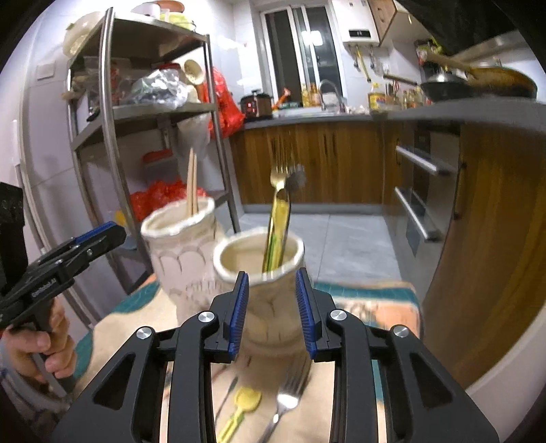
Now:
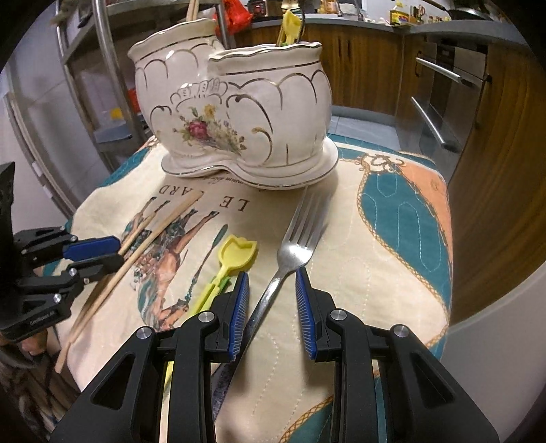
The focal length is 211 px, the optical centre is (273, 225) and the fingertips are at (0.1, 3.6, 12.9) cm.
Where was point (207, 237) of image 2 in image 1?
[223, 386]
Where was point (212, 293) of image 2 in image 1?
[232, 427]
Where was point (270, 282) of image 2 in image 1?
[273, 417]
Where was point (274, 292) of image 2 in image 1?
[276, 423]
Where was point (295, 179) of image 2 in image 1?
[286, 350]
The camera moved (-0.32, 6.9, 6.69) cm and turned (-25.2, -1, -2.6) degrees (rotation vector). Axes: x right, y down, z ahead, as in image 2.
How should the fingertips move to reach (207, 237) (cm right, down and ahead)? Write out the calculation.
Same point in image 1: (223, 386)
Lens distortion: too large to triangulate
Estimated depth ≈ 15.9 cm
Right of the camera ≈ -5.1 cm
Down from the camera ≈ 1.0 cm
From the fingertips = (right, down, depth) − fingertips = (-5.1, 1.0, 15.9) − (0.1, 3.6, 12.9) = (-5.2, -2.6, 3.0) cm
Between the fingers? no
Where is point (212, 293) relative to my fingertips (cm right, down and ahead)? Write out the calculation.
Same point in image 1: (232, 427)
Lens distortion: too large to triangulate
Estimated depth ≈ 12.1 cm
Right of the camera ≈ -3.7 cm
Down from the camera ≈ 4.2 cm
From the fingertips = (right, down, depth) − fingertips = (-3.7, 4.2, 12.1) − (0.1, 3.6, 12.9) = (-3.8, 0.6, -0.8) cm
Between the fingers? maybe
